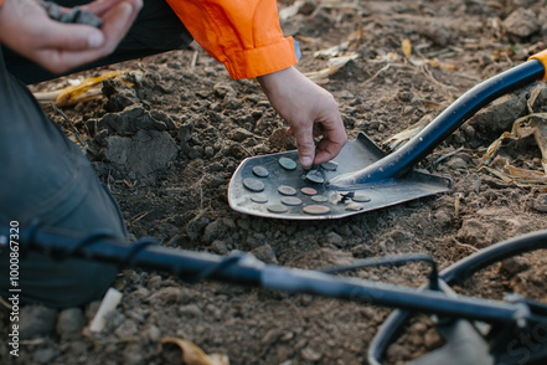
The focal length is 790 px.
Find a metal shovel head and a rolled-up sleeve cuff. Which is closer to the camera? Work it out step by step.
Metal shovel head: pixel (313, 185), depth: about 94.6 cm
Rolled-up sleeve cuff: pixel (262, 60), depth: about 85.5 cm
Comparison: 85.5 < 94.6
Closer: rolled-up sleeve cuff
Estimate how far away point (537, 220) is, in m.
0.891
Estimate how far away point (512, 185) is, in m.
0.962
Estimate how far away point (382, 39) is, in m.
1.308
